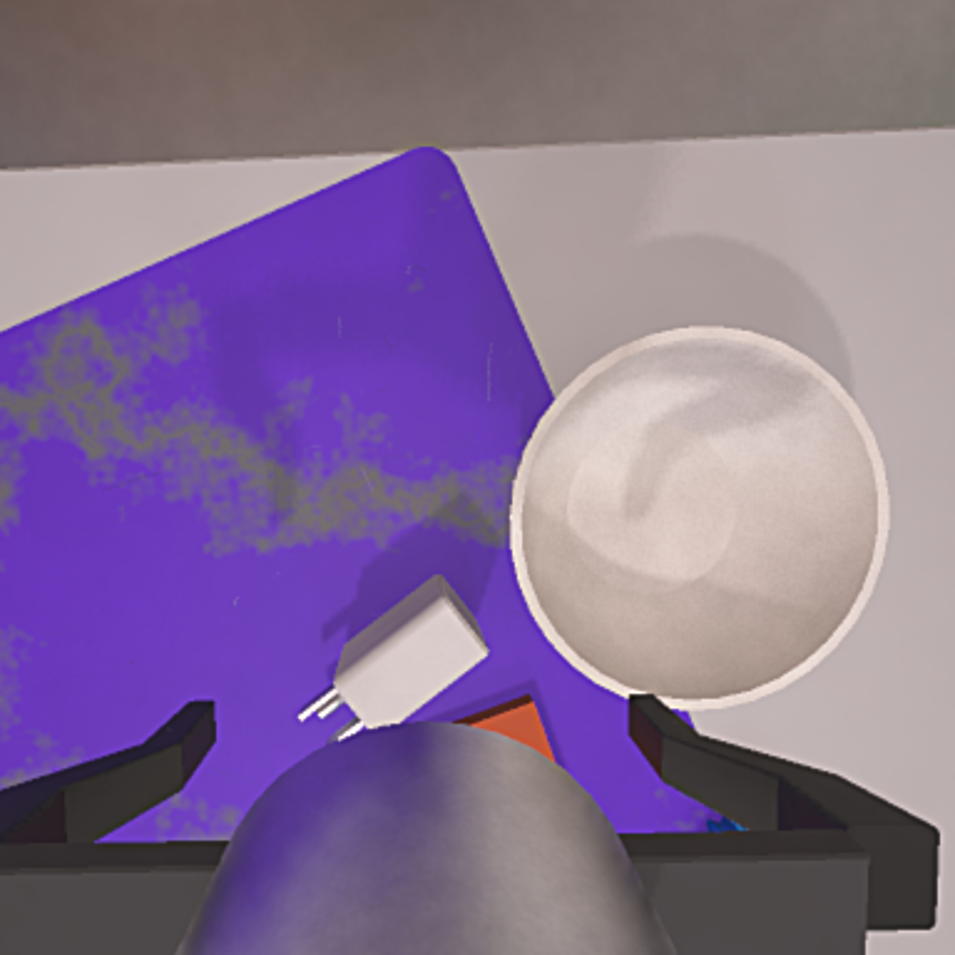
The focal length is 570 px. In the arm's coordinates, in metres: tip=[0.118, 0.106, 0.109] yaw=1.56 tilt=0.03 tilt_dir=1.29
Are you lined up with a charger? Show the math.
Charger: at (404, 660)
Going straight down, the gripper lands at: (419, 680)
Gap right in the picture: about -0.004 m
Gap up in the picture: about 0.006 m
Picture right, in the arm's axes = (cos(yaw), sin(yaw)) = (cos(1.56), sin(1.56)) = (0.011, 1.000)
Picture up, in the arm's axes = (-sin(yaw), cos(yaw)) = (-1.000, 0.011)
Move = gap right * picture right + gap up * picture up = -0.004 * (0.011, 1.000) + 0.006 * (-1.000, 0.011) = (-0.006, -0.004) m
New position = tip + move = (0.118, 0.106) + (-0.006, -0.004) = (0.112, 0.102) m
Distance to move = sqrt((-0.006)^2 + (-0.004)^2) = 0.007 m
Lined up (within 0.02 m)? 0.007 < 0.02, so yes
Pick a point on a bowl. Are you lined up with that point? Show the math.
Bowl: at (700, 518)
Going straight down, the gripper lands at: (419, 680)
Gap right in the picture: about 0.095 m
Gap up in the picture: about 0.040 m
Picture right, in the arm's axes = (cos(yaw), sin(yaw)) = (cos(1.56), sin(1.56)) = (0.011, 1.000)
Picture up, in the arm's axes = (-sin(yaw), cos(yaw)) = (-1.000, 0.011)
Move = gap right * picture right + gap up * picture up = 0.095 * (0.011, 1.000) + 0.040 * (-1.000, 0.011) = (-0.039, 0.095) m
New position = tip + move = (0.118, 0.106) + (-0.039, 0.095) = (0.079, 0.201) m
Distance to move = sqrt((-0.039)^2 + 0.095^2) = 0.103 m
Lined up (within 0.02 m)? 0.103 >= 0.02, so no
